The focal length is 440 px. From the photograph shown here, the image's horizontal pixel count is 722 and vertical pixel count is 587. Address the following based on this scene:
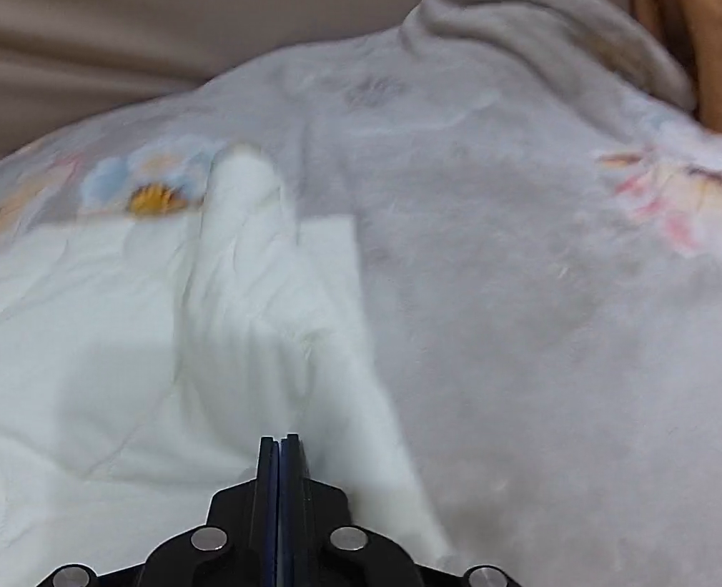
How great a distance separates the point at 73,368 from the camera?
15.0 centimetres

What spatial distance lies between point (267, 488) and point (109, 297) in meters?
0.13

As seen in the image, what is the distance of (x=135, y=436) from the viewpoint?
138mm

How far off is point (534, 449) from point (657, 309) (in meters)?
0.12

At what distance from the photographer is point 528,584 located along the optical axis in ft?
0.38

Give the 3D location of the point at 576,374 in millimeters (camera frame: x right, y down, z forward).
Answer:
(97, 33, 177)

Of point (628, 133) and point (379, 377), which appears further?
point (628, 133)

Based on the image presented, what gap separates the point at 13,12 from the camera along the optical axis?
0.30 m

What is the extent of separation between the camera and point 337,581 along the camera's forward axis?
65mm

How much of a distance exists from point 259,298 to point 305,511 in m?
0.09

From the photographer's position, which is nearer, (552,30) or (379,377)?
(379,377)

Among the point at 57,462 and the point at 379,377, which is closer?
the point at 57,462

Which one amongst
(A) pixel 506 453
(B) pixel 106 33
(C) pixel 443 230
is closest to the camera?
(A) pixel 506 453

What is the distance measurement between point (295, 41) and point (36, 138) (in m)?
0.36

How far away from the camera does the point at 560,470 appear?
146 mm

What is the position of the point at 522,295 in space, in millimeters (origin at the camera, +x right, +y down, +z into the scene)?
(83, 0, 216)

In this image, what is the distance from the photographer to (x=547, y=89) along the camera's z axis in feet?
1.22

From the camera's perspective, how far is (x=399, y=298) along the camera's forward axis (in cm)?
22.1

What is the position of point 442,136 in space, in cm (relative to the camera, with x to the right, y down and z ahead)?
(6.9, -12.8, 34.0)

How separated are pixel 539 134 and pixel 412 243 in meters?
0.19

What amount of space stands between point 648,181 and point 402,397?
281 mm

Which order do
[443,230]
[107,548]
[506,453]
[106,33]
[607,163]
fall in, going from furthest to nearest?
[106,33] > [607,163] > [443,230] > [506,453] > [107,548]

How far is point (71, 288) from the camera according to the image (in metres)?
0.17
